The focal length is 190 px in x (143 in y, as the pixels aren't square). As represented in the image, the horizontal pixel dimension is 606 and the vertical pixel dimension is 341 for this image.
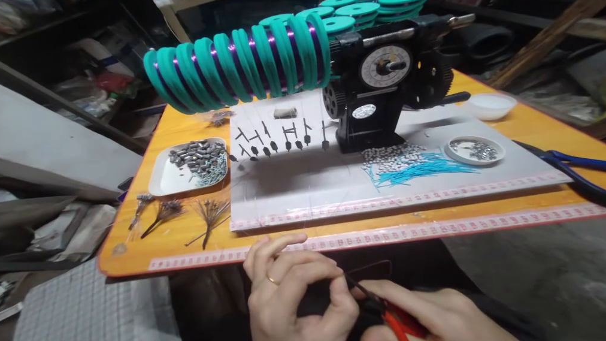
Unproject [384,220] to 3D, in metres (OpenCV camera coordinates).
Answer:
(0.092, 0.076, 0.255)

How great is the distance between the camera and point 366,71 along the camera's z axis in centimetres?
18.7

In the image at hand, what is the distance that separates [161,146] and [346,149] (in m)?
0.37

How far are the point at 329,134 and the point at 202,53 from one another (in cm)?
23.1

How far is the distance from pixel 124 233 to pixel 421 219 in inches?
15.72

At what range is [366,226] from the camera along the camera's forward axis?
25.3cm

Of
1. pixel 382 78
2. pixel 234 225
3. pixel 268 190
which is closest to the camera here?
pixel 382 78

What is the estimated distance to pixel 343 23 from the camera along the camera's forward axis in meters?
0.30

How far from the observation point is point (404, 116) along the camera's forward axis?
0.33 metres

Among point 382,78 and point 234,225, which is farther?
point 234,225

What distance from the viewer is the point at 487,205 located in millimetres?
263

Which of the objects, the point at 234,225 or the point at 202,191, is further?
the point at 202,191

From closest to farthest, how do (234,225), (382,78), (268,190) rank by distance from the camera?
(382,78) < (234,225) < (268,190)

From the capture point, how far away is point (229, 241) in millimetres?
248

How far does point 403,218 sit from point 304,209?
4.50 inches

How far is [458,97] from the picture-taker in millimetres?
277

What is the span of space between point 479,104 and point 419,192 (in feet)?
0.78

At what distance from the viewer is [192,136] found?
0.37 meters

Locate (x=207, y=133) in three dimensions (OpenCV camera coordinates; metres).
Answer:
(-0.207, -0.105, 0.375)

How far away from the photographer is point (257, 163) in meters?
0.29

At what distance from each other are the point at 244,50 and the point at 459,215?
31.7 cm

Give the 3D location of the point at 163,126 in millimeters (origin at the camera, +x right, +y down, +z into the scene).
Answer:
(-338, -140, 402)

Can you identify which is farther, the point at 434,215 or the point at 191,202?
the point at 191,202
